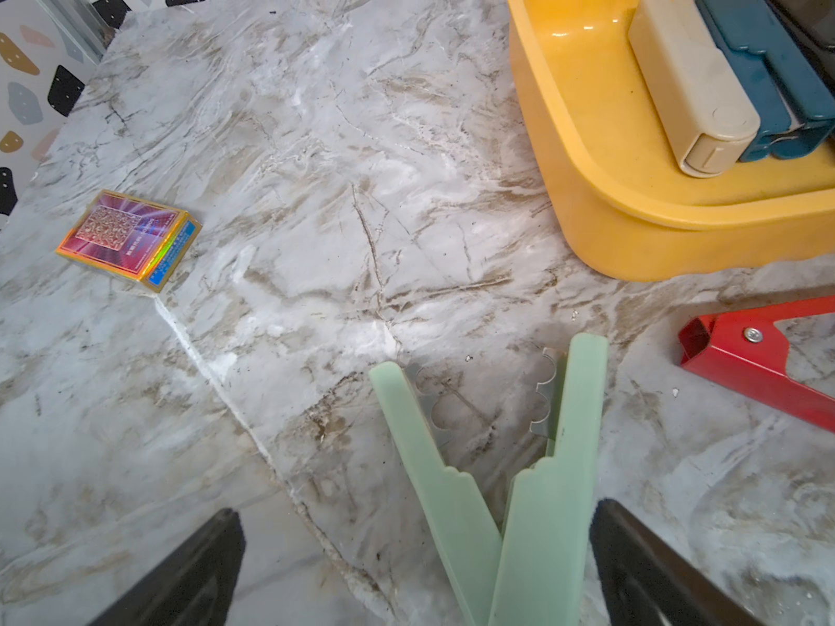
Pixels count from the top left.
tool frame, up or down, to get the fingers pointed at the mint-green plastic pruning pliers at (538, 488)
down
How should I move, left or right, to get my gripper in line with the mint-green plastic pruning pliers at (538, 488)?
right
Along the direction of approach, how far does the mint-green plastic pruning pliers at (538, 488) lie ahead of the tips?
0.039 metres
